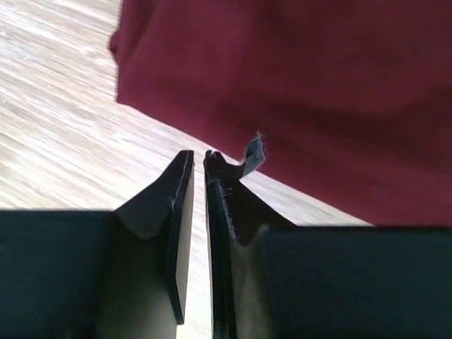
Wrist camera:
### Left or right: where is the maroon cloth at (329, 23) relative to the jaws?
right

